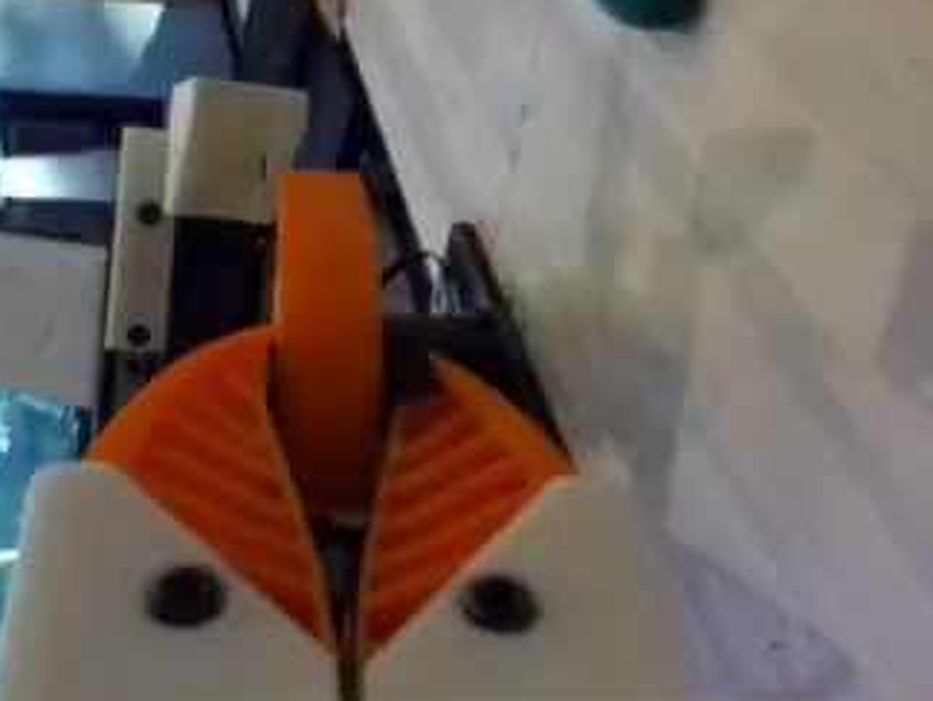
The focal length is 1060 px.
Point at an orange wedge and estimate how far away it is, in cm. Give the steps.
Position in the image: (325, 340)
Edges: (273, 344), (381, 344)
Size in pixels = 381 − 273 = 108 px
Actual size ≈ 1.9 cm
Distance = focal length × actual size / size in pixels = 1060 × 1.9 / 108 = 18.6 cm
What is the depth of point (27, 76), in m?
3.359
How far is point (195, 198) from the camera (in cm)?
32.8
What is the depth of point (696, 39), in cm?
37.2
